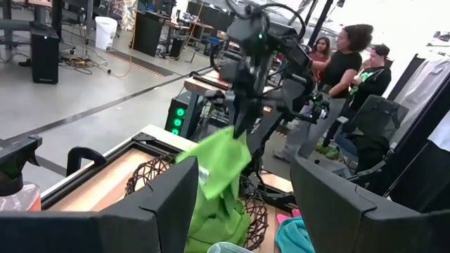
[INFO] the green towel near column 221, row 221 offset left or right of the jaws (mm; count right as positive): -22
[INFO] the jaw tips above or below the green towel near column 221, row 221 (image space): above
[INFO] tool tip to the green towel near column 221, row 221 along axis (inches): 10.2
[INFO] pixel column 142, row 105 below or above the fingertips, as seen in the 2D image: above
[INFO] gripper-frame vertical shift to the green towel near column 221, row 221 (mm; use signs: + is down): 266
